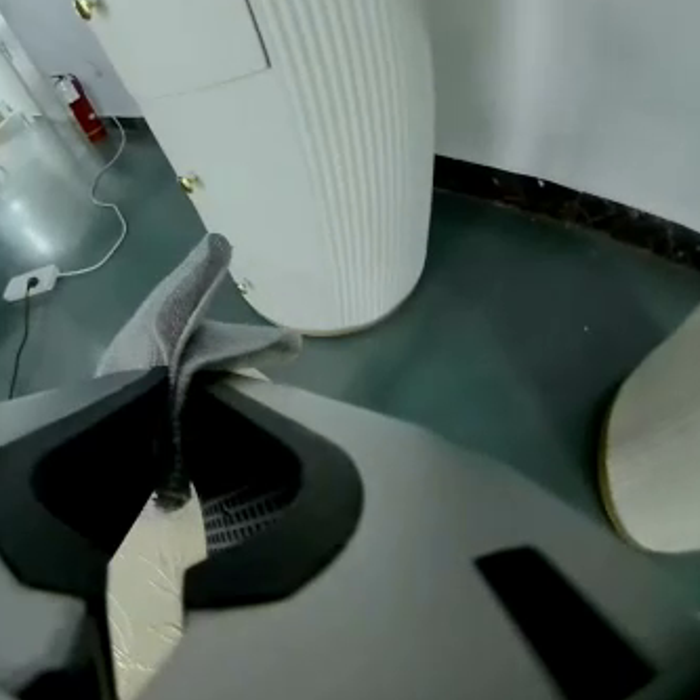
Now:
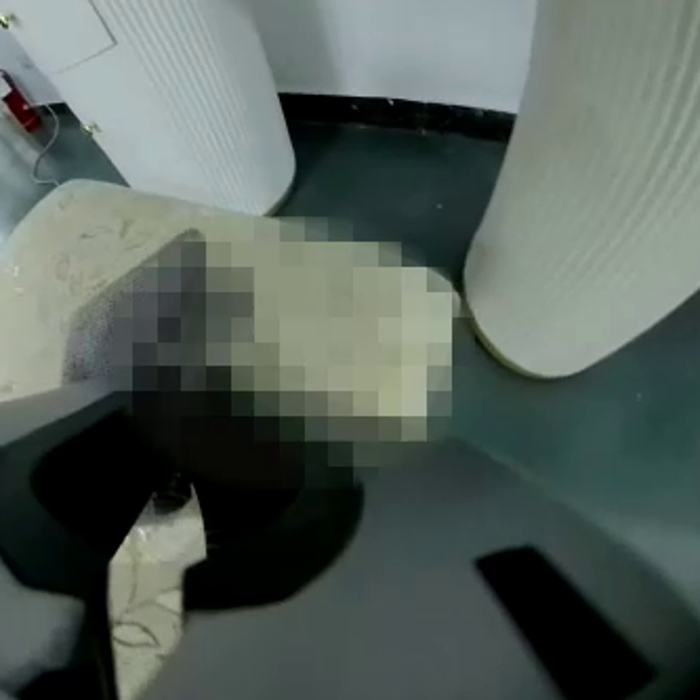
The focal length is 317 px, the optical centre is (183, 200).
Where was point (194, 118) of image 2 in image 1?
[336, 193]
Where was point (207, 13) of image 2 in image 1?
[391, 36]
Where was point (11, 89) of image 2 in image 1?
[79, 95]
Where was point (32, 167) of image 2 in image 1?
[92, 181]
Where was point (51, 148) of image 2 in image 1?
[115, 163]
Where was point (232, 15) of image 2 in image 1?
[416, 45]
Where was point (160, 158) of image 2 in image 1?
[269, 237]
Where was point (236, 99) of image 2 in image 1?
[397, 171]
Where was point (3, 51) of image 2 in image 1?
[76, 53]
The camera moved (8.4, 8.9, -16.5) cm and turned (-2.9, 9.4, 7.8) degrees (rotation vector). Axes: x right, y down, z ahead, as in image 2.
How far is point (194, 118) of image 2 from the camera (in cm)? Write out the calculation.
Match in image 1: (336, 193)
Lens distortion: too large to triangulate
Estimated depth ≈ 49.6 cm
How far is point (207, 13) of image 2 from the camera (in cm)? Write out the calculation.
Match in image 1: (391, 36)
Lens distortion: too large to triangulate
Estimated depth ≈ 40.7 cm
